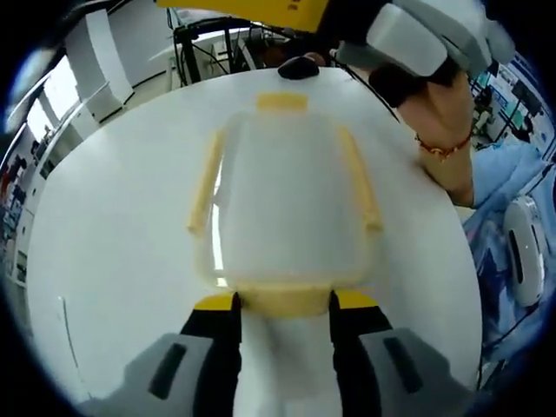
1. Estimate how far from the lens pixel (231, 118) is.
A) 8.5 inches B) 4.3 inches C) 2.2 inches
A
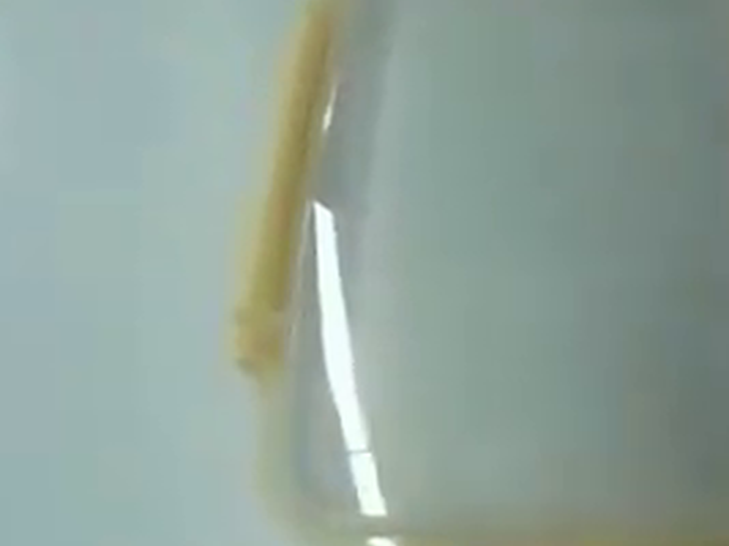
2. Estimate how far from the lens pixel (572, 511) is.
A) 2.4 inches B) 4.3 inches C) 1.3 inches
B
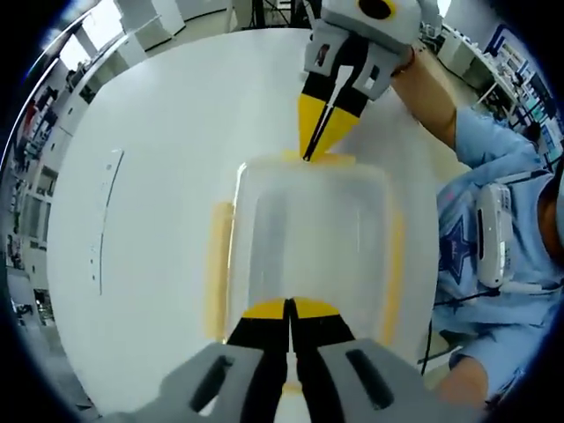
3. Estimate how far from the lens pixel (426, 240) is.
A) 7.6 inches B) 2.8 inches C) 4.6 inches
A
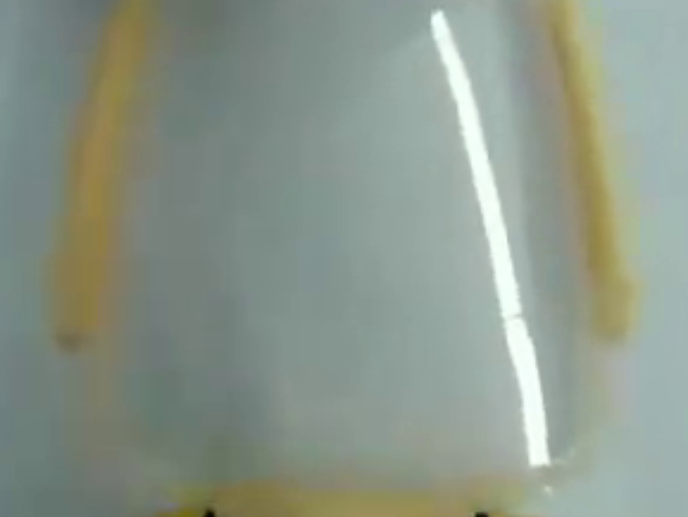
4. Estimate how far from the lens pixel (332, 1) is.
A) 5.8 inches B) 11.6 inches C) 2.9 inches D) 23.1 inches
A
